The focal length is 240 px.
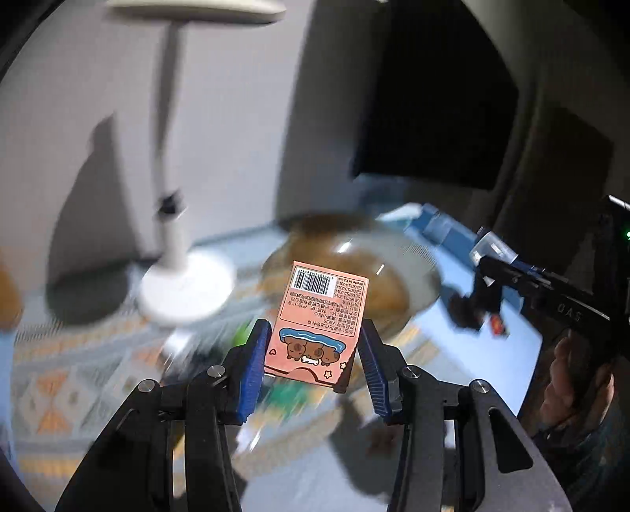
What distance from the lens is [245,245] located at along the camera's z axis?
454mm

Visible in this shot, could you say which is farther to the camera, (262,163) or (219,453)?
(262,163)

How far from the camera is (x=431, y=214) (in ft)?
1.974

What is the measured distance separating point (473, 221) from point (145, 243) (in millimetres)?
1600

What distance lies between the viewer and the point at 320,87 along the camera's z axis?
353 mm

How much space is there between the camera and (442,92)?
360 mm

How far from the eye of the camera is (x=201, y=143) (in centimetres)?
31.5

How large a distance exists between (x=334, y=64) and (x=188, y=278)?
0.452 metres

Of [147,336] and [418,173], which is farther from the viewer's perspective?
[418,173]

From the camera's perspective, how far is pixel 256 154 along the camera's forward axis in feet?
1.246

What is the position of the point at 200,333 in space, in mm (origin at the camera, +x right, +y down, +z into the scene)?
(-150, 95, 291)

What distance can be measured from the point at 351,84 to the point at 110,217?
497 millimetres

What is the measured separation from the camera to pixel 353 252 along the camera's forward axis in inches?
18.95

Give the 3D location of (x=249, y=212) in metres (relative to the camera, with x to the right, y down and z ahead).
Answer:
(-0.120, -0.096, 0.444)

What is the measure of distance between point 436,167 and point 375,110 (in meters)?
0.274

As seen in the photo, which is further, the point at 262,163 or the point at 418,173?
the point at 418,173

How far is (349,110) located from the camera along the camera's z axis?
414 millimetres
